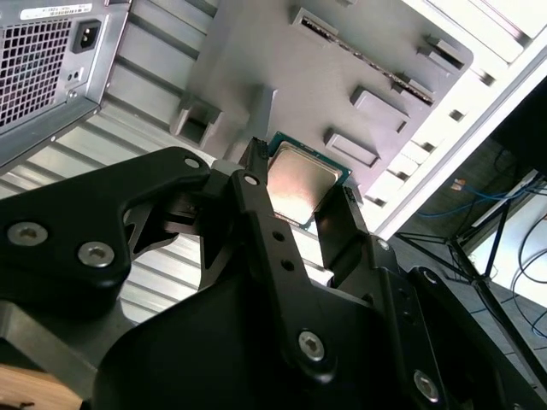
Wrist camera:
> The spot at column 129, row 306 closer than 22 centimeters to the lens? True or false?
False.
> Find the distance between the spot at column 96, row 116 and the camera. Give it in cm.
About 34.4 centimeters.
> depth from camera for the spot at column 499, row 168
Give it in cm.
About 129.2 centimeters.
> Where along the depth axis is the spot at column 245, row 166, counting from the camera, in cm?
About 13.4 centimeters.
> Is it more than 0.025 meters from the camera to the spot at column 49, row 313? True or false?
True.
